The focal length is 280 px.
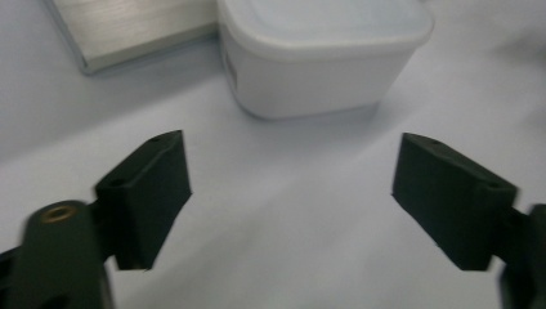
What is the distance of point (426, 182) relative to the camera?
0.294 ft

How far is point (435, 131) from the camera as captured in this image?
20.2 cm

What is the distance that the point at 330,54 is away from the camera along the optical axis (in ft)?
0.476

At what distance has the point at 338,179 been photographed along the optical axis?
169mm

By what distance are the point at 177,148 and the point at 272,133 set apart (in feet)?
0.311

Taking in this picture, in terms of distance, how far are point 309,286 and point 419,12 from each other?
16.7 centimetres

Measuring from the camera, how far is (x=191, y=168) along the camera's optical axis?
0.161m

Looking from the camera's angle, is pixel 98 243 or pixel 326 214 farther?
pixel 326 214

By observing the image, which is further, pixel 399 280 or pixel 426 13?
pixel 426 13

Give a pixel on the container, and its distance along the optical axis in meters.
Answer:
[322, 58], 0.146 meters

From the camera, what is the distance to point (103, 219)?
2.80 inches

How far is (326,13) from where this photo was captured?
0.505ft

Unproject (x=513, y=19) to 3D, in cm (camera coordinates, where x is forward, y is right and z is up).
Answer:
(31.8, 27.5, 15.4)

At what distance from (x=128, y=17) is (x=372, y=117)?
0.198 m

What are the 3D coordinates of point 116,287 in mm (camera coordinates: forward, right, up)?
(123, -69, -59)

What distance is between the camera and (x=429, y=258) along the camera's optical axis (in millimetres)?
148

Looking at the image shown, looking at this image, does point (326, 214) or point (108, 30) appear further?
point (108, 30)

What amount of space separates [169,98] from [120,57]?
46 millimetres
